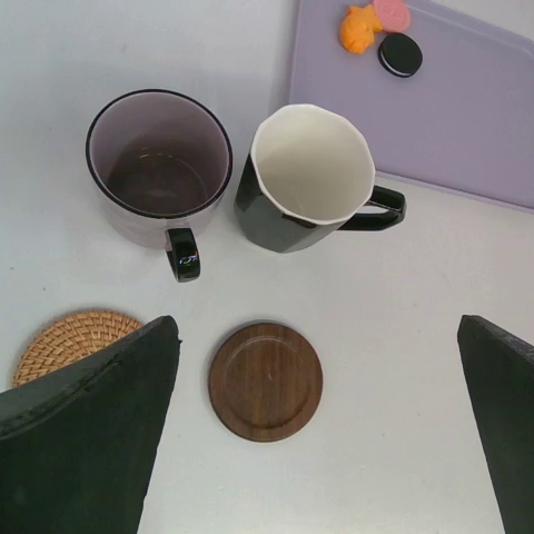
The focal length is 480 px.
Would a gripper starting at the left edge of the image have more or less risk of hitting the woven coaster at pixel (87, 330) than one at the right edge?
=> More.
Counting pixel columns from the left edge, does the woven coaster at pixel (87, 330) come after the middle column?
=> No.
